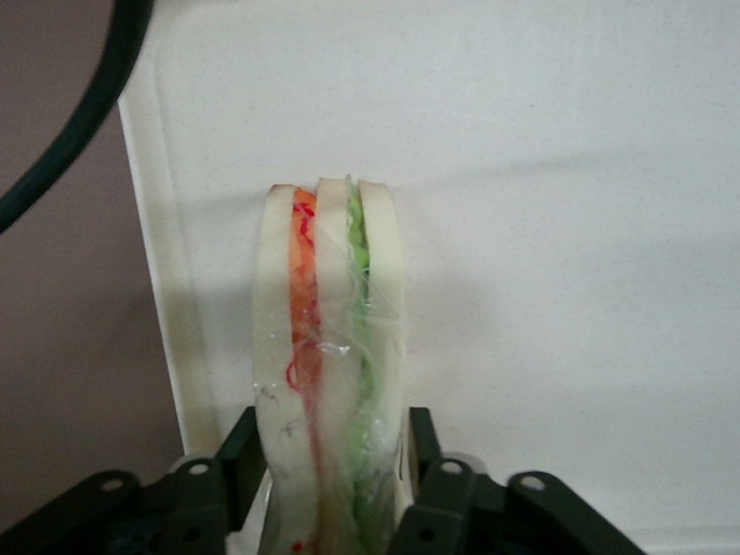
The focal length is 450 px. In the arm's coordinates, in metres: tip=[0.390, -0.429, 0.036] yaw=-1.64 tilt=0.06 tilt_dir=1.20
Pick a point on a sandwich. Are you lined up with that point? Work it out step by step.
Sandwich: at (330, 382)
Spot straight below the gripper: (339, 427)
Offset right in the picture ≈ 0.001 m
Offset up in the picture ≈ 0.028 m
Picture right, in the arm's axes = (cos(yaw), sin(yaw)) = (cos(-1.64), sin(-1.64)) = (-0.069, -0.998)
Picture up, in the arm's axes = (-sin(yaw), cos(yaw)) = (0.998, -0.069)
Move = offset right × picture right + offset up × picture up = 0.001 × (-0.069, -0.998) + 0.028 × (0.998, -0.069) = (0.028, -0.003) m
Goal = tip + move = (0.390, -0.429) + (0.028, -0.003) = (0.418, -0.432) m
Distance to move = √(0.028² + (-0.003)²) = 0.028 m
Lined up (within 0.02 m)? 0.028 ≥ 0.02, so no
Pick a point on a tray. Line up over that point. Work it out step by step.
Tray: at (555, 232)
Spot straight below the gripper: (339, 427)
Offset right in the picture ≈ 0.085 m
Offset up in the picture ≈ 0.069 m
Picture right, in the arm's axes = (cos(yaw), sin(yaw)) = (cos(-1.64), sin(-1.64)) = (-0.069, -0.998)
Picture up, in the arm's axes = (-sin(yaw), cos(yaw)) = (0.998, -0.069)
Move = offset right × picture right + offset up × picture up = 0.085 × (-0.069, -0.998) + 0.069 × (0.998, -0.069) = (0.063, -0.090) m
Goal = tip + move = (0.390, -0.429) + (0.063, -0.090) = (0.453, -0.519) m
Distance to move = √(0.063² + (-0.090)²) = 0.110 m
Lined up before the move (within 0.02 m)? 0.110 ≥ 0.02, so no
